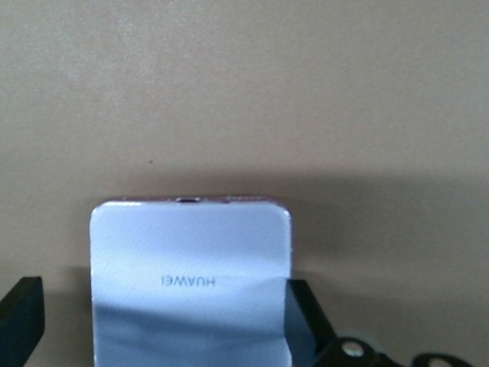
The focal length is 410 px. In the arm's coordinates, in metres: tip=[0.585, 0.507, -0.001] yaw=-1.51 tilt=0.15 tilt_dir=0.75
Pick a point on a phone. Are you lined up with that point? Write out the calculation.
Phone: at (192, 293)
Where the gripper would land: (168, 289)
Gap right in the picture: about 0.011 m
Gap up in the picture: about 0.003 m
Picture right, in the arm's axes = (cos(yaw), sin(yaw)) = (cos(-1.51), sin(-1.51)) = (0.061, -0.998)
Picture up, in the arm's axes = (-sin(yaw), cos(yaw)) = (0.998, 0.061)
Move = gap right * picture right + gap up * picture up = 0.011 * (0.061, -0.998) + 0.003 * (0.998, 0.061) = (0.004, -0.011) m
Goal = tip + move = (0.585, 0.507) + (0.004, -0.011) = (0.589, 0.496) m
Distance to move = sqrt(0.004^2 + (-0.011)^2) = 0.012 m
Lined up (within 0.02 m)? 0.012 < 0.02, so yes
